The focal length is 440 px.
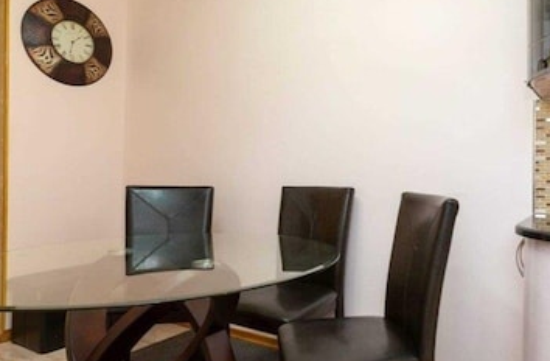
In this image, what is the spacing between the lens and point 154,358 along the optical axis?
8.97 feet

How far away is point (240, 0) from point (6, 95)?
5.11 ft

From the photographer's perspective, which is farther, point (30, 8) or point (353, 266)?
point (30, 8)

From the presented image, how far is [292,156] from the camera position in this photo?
2678 millimetres

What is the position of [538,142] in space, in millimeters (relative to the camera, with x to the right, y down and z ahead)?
(1166, -168, 1764)

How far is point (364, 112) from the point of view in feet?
7.70

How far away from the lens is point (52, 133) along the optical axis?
11.0 ft

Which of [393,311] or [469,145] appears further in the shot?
[469,145]

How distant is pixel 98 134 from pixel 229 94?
1.14 meters

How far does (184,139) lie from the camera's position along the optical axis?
130 inches

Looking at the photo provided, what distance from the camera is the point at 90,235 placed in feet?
11.6

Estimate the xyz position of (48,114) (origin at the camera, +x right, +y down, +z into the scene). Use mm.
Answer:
(-1467, -452, 3328)

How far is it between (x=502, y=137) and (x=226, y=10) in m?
2.02

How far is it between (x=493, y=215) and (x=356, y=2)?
136cm

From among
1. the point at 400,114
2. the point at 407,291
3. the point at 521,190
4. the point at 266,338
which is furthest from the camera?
the point at 266,338

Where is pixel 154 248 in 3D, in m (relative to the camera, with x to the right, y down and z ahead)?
(-0.52, 0.30, 2.17)

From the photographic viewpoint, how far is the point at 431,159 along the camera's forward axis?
6.88 ft

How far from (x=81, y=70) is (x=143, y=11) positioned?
0.63 metres

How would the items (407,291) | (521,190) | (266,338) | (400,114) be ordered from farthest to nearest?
(266,338), (400,114), (521,190), (407,291)

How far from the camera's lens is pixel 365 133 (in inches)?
92.2

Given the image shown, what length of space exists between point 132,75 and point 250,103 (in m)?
1.22

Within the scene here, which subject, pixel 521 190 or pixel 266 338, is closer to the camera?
pixel 521 190

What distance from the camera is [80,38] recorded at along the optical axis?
3.44 m
